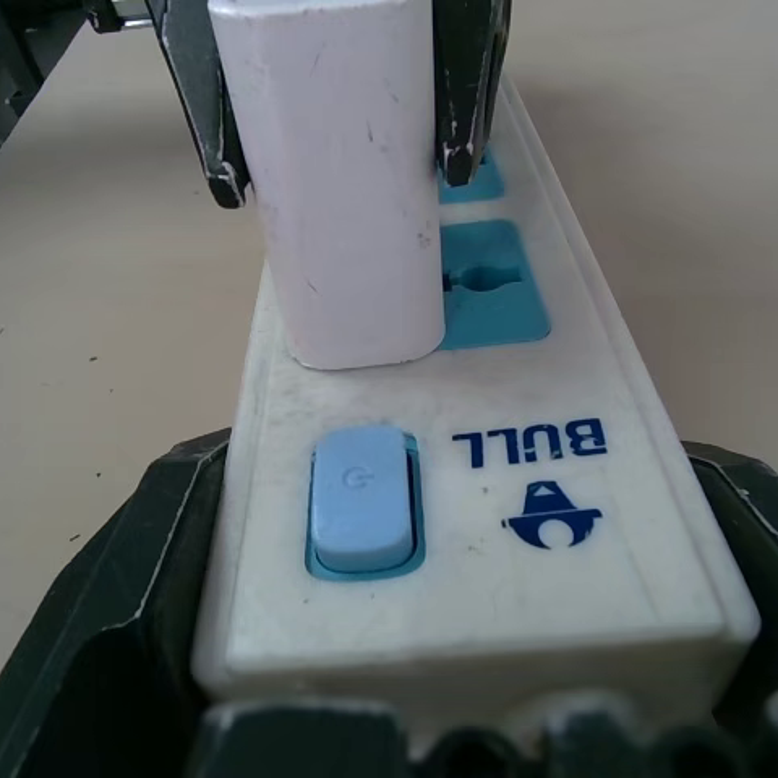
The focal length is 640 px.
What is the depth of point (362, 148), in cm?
7.1
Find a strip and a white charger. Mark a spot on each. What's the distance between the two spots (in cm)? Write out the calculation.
Strip: at (530, 470), depth: about 7.5 cm
White charger: at (344, 179), depth: about 7.3 cm
Gap across the image: about 4.0 cm
Depth gap = 7.5 - 7.3 = 0.2 cm
Distance = sqrt(gap across the image^2 + depth gap^2) = sqrt(4.0^2 + 0.2^2) = 4.0 cm
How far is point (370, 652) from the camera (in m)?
0.062
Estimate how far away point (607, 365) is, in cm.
8.6
